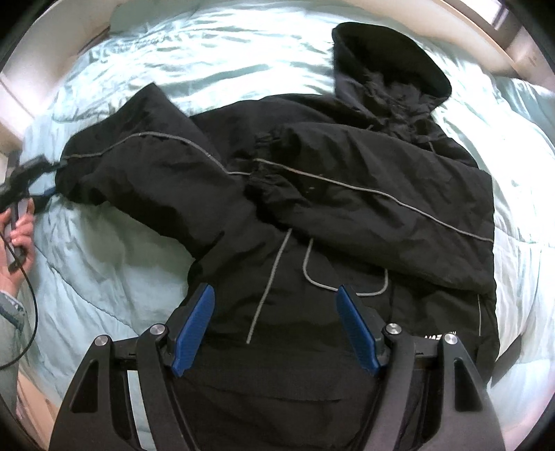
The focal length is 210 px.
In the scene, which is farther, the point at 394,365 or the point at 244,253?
the point at 244,253

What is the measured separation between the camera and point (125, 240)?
0.769ft

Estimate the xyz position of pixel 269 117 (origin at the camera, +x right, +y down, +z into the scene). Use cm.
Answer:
(-0.8, -16.5, 27.8)

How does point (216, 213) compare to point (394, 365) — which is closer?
point (394, 365)

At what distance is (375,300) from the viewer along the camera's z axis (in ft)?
0.740

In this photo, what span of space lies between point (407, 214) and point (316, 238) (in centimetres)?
12.8

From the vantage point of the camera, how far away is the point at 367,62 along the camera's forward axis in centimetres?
28.1

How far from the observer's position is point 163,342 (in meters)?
0.067

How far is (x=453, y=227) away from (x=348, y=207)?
0.191 meters

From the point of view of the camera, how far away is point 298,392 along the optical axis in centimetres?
18.4

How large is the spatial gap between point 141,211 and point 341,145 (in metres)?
0.241

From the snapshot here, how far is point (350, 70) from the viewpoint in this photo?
0.930 feet

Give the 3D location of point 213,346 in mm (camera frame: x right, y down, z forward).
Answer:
(-66, 124, 200)

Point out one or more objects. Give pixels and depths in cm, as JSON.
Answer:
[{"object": "black jacket", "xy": [347, 194], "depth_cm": 24.0}, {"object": "pale green bed", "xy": [104, 271], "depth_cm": 22.0}]

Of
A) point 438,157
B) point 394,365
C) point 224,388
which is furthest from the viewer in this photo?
point 438,157

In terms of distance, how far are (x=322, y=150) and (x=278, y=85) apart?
0.176m

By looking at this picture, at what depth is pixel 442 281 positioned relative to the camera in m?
0.222

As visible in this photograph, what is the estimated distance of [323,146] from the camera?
0.234m
